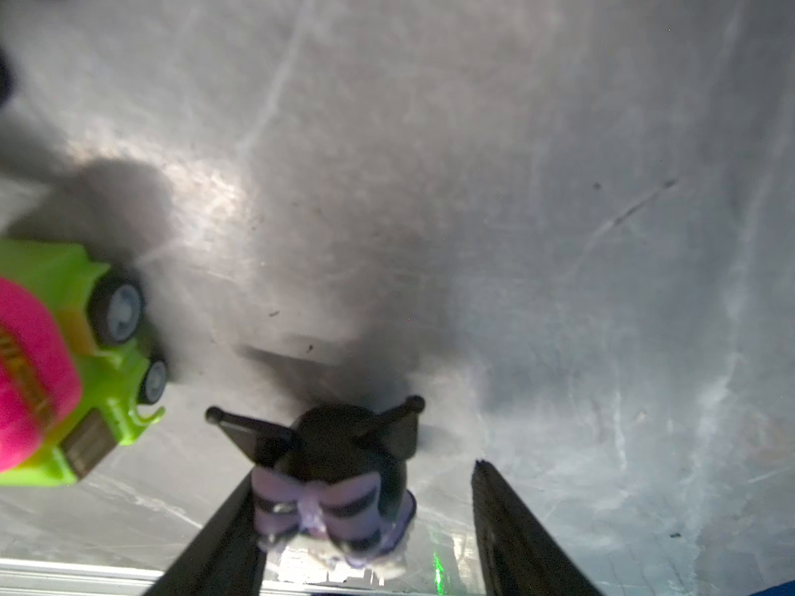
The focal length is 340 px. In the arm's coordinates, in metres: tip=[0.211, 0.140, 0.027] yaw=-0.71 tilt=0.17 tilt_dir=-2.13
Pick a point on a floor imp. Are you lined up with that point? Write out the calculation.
Floor imp: pixel (330, 479)
Spot straight below the gripper: (368, 422)
Offset right in the picture: about -0.009 m
Offset up in the picture: about 0.018 m (measured parallel to the ground, though from here the point appears below the landing spot)
Picture right, in the arm's axes = (cos(yaw), sin(yaw)) = (cos(-0.71), sin(-0.71)) = (0.758, -0.652)
Picture up, in the arm's axes = (-sin(yaw), cos(yaw)) = (0.652, 0.758)
Move = offset right * picture right + offset up * picture up = -0.009 * (0.758, -0.652) + 0.018 * (0.652, 0.758) = (0.005, 0.020) m
New position = tip + move = (0.211, 0.140) + (0.005, 0.020) = (0.216, 0.160) m
Length of the move = sqrt(0.005^2 + 0.020^2) = 0.021 m
Lined up (within 0.02 m)? 0.021 >= 0.02, so no
